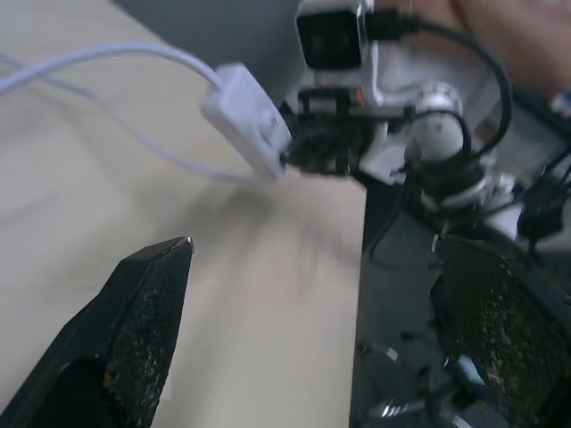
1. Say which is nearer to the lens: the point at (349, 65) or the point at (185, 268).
The point at (185, 268)
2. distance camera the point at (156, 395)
Roughly 7.1 centimetres
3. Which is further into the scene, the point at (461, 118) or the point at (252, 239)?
The point at (252, 239)
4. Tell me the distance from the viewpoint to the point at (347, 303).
Roughly 34.2 centimetres
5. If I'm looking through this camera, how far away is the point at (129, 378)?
Roughly 6.2 centimetres
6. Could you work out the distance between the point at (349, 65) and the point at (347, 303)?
Roughly 21.8 centimetres
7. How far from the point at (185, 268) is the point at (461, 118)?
Roughly 26.9 centimetres
